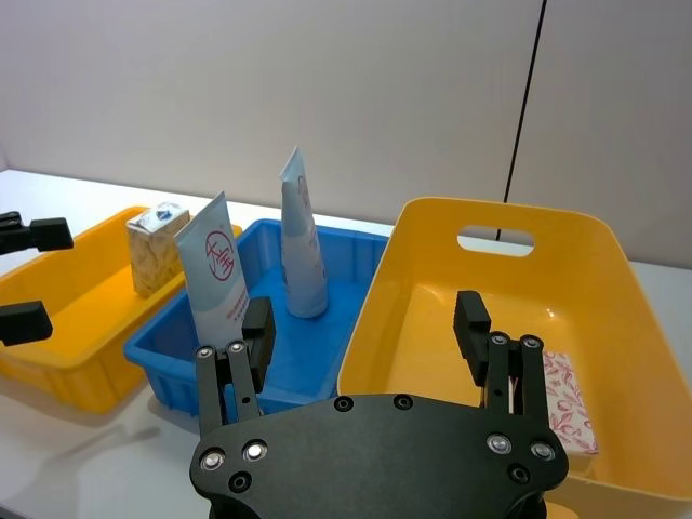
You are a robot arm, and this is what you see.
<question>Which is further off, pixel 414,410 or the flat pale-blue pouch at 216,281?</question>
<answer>The flat pale-blue pouch at 216,281.</answer>
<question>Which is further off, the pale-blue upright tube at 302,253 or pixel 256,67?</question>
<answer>Pixel 256,67.</answer>
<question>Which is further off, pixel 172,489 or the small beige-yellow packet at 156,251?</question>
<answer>The small beige-yellow packet at 156,251.</answer>
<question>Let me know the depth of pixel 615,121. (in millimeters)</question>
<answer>~439 mm.</answer>
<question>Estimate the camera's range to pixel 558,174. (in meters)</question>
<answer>~0.485 m.</answer>
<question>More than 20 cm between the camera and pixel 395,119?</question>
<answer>Yep.</answer>
